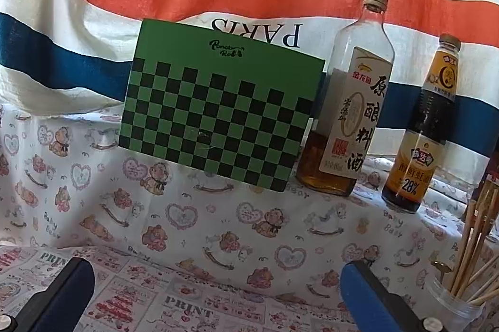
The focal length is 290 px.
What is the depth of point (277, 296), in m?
0.329
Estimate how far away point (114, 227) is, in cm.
33.5
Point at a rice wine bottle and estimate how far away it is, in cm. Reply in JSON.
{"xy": [355, 106], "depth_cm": 27.2}
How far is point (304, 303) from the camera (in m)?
0.331
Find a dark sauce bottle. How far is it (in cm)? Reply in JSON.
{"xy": [421, 130], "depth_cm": 29.3}
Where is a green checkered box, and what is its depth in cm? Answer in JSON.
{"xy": [221, 116], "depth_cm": 25.9}
